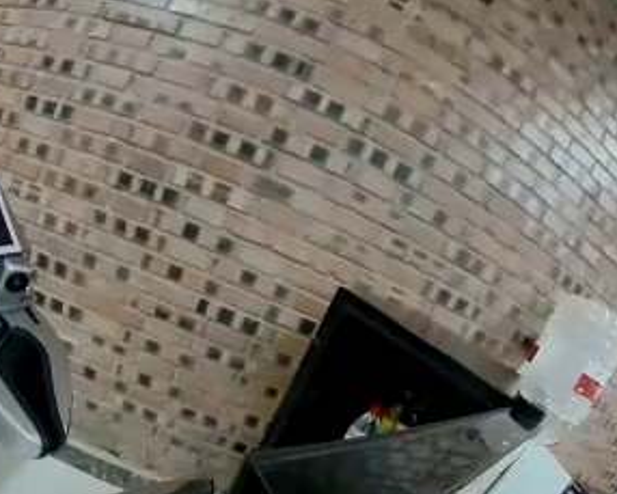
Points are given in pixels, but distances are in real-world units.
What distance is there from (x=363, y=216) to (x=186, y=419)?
0.82m

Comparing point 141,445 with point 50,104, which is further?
point 141,445

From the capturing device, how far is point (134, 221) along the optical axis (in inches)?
32.43

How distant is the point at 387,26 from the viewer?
809 millimetres

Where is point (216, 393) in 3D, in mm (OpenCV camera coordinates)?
(-282, 435, 889)

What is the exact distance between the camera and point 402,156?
0.85m

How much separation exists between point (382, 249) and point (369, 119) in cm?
33.7

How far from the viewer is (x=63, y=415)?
6.58 inches

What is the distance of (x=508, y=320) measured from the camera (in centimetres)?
91.7

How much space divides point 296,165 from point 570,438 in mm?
1532

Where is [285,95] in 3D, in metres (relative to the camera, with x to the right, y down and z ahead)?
(-0.055, -0.382, 0.815)

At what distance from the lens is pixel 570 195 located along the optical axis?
88.5 cm

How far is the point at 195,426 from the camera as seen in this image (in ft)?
2.94

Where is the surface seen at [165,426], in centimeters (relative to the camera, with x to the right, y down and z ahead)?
(-47.4, 56.3, 89.1)

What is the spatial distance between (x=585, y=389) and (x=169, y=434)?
1279mm

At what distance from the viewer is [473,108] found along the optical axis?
84.4cm

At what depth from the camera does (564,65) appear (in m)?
0.84

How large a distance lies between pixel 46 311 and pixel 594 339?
1610mm

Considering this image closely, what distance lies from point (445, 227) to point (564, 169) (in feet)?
1.50
